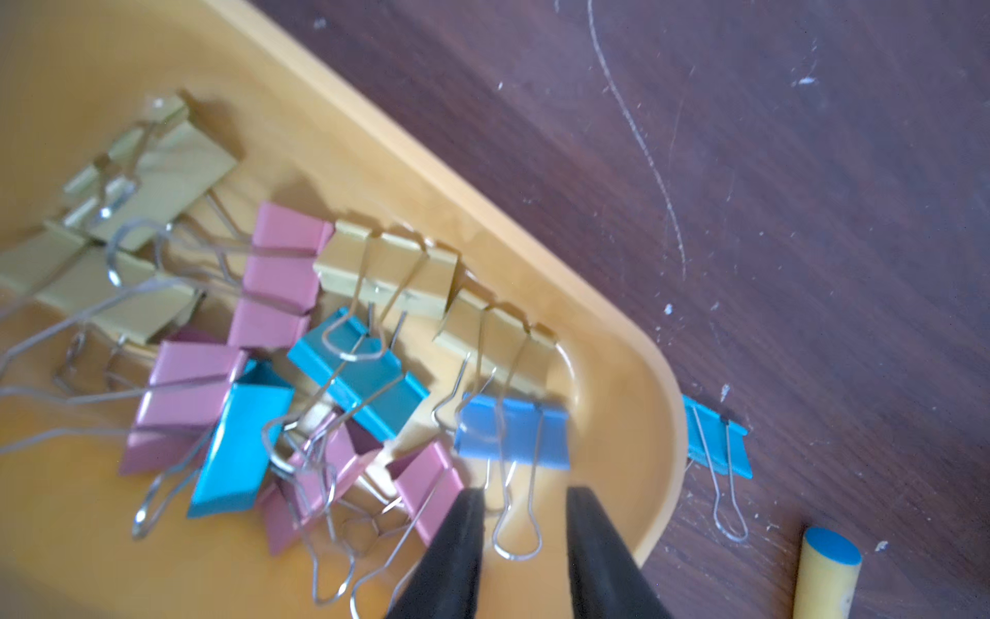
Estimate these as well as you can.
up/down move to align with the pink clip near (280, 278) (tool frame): up: 3.7 centimetres
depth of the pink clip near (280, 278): 13.9 centimetres
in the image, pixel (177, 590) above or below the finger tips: below
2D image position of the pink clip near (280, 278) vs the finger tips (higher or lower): higher
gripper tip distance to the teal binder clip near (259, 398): 10.8 centimetres
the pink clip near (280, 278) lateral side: left
